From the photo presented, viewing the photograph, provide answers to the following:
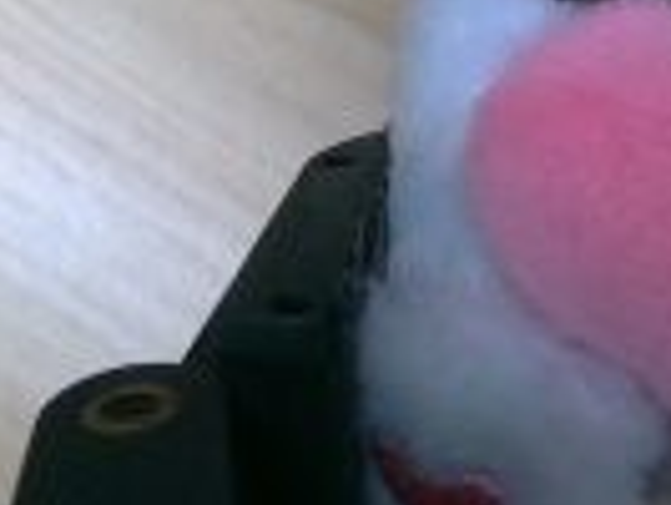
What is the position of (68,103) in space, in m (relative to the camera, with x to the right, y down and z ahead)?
(-0.040, -0.023, 0.181)

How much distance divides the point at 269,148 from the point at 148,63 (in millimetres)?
23

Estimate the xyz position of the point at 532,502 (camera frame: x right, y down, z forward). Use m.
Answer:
(0.013, 0.016, 0.071)

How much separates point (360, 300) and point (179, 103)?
10.3 centimetres

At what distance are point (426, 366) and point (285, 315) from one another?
1.0 cm

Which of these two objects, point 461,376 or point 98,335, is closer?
point 461,376

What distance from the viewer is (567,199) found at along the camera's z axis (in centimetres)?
6.2

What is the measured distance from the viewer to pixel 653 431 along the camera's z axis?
0.068 metres

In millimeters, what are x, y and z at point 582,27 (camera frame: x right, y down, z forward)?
(14, -13, 62)

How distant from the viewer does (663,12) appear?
0.200ft

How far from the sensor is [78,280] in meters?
0.184

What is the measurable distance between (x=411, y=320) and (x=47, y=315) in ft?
0.396

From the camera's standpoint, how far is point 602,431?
0.068m

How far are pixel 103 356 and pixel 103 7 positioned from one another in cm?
5.4

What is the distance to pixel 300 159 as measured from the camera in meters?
0.173

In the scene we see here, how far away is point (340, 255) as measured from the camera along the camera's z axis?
0.270 ft

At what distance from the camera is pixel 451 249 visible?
72mm

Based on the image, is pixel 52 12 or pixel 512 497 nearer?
pixel 512 497

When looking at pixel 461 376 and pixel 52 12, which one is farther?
pixel 52 12

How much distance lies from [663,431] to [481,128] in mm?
23

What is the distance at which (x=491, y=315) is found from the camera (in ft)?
0.231
